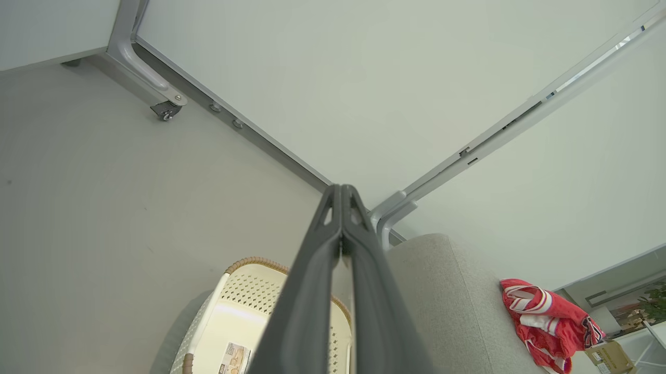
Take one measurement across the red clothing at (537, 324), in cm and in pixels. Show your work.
Actual size ≈ 12.2 cm
Edge pixels: (522, 340), (563, 298)
Size in pixels = √((563 − 522)² + (340 − 298)²) = 59 px
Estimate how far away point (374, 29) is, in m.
0.642
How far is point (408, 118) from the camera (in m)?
0.775
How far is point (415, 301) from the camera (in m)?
0.598
